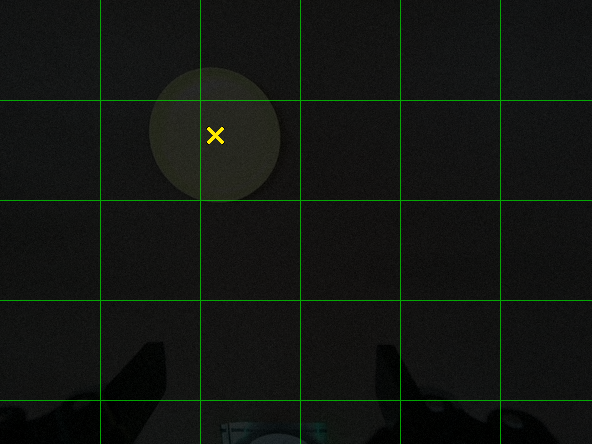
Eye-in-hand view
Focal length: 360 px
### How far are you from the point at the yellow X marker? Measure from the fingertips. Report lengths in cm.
41.2

